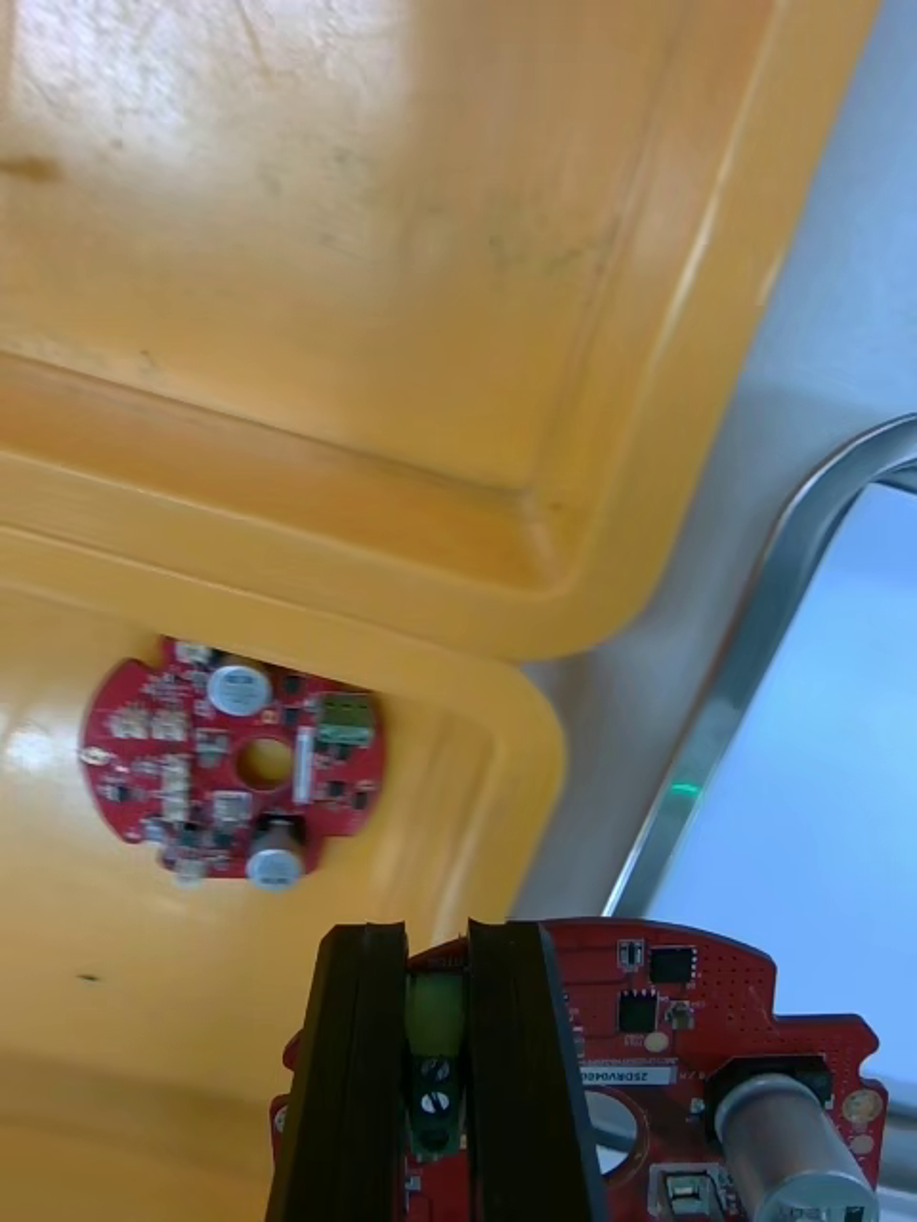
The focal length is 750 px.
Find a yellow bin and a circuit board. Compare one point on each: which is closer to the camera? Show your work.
Yellow bin: at (419, 358), depth ~ 19.6 cm
Circuit board: at (176, 753), depth ~ 22.6 cm
Comparison: 19.6 < 22.6
Closer to the camera: yellow bin
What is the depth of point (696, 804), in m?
0.235
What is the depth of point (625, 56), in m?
0.172
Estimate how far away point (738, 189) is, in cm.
12.3
